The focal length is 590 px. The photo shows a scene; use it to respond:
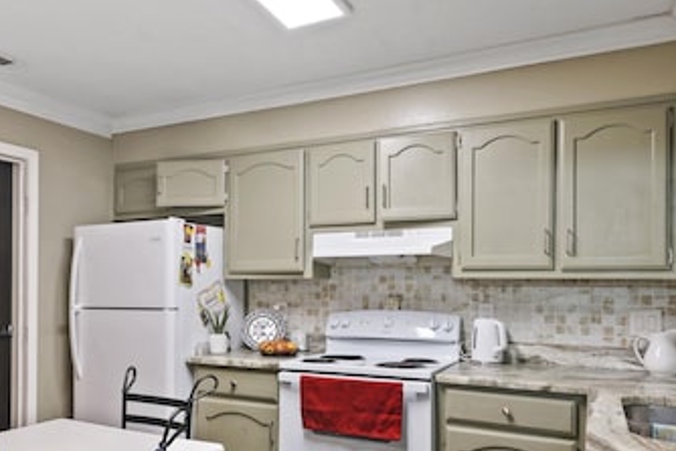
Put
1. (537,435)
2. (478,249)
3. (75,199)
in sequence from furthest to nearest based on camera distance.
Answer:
(75,199) → (478,249) → (537,435)

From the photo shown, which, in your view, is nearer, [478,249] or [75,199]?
[478,249]

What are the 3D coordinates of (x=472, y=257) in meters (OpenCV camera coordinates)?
(0.64, 0.17, 2.99)

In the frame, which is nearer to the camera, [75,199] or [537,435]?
[537,435]

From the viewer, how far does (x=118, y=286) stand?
324 cm

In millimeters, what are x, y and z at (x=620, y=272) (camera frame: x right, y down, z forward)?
(1223, 215, 2765)

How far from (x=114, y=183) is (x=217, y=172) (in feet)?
2.77

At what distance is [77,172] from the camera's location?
3610 mm

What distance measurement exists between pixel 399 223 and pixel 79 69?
1.82 m

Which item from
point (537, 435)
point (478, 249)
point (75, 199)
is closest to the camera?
point (537, 435)

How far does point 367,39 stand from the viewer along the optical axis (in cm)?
277

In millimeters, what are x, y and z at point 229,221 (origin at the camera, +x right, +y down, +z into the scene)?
(-660, -20, 3519)

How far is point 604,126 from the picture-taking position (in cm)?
284

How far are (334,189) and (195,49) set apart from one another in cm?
103

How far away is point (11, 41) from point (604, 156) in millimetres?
2703

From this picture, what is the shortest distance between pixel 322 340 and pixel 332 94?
1433 millimetres

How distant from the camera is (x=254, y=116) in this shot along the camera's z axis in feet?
11.5

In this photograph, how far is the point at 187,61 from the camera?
2932 mm

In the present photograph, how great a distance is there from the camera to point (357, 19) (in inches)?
101

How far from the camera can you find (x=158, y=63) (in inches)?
116

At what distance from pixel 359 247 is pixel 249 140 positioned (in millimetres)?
967

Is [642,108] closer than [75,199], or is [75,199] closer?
[642,108]

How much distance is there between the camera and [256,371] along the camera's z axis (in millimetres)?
3053
